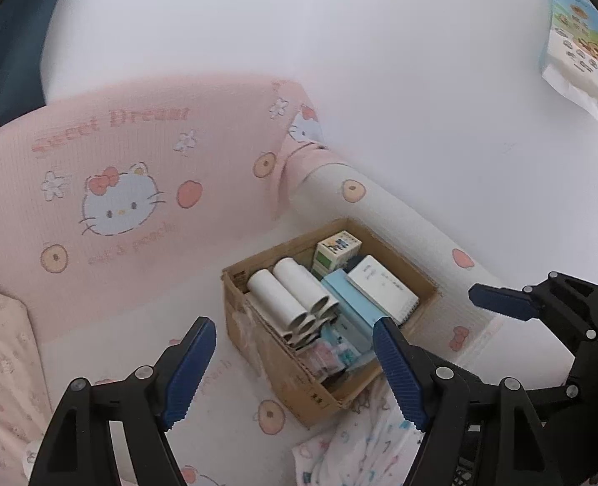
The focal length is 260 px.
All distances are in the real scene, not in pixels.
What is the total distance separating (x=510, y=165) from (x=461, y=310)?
1.086ft

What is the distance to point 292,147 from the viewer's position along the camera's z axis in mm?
650

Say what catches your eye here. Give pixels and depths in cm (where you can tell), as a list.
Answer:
- small carton (339, 247): 48.5 cm
- pink padded panel (137, 176): 41.4 cm
- open cardboard box (262, 351): 36.5 cm
- white wall (429, 60)
- white mat (237, 377): 41.6 cm
- white notebook (383, 287): 44.3 cm

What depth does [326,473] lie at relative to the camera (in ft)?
0.998

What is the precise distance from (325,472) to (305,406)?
151 millimetres

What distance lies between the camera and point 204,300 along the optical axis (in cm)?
51.8

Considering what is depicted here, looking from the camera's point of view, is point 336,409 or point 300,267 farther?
point 300,267

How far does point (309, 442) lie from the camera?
34.9cm

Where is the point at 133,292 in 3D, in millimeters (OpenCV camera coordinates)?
(-355, 102, 462)

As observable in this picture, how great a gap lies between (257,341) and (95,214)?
0.379 m

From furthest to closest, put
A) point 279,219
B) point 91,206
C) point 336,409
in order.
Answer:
1. point 279,219
2. point 91,206
3. point 336,409

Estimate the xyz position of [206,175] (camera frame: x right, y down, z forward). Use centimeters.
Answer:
(-20.6, -15.2, 53.3)

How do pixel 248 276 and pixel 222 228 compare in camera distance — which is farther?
pixel 222 228

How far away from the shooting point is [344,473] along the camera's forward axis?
0.290 meters

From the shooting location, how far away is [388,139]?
57.8 centimetres

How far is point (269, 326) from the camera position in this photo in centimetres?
31.8

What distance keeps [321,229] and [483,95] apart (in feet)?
1.569

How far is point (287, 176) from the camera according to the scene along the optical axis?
0.669 meters
